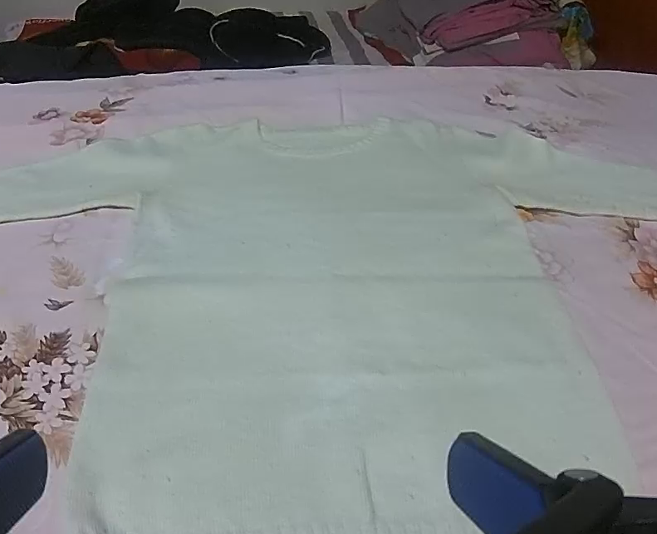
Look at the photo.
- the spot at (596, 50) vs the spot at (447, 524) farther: The spot at (596, 50).
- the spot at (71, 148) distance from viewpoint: 27.4 in.
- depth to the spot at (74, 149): 27.4 in.
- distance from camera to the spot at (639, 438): 15.8 in.
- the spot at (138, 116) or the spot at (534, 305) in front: The spot at (534, 305).
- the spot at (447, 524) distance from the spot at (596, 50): 72.3 in.
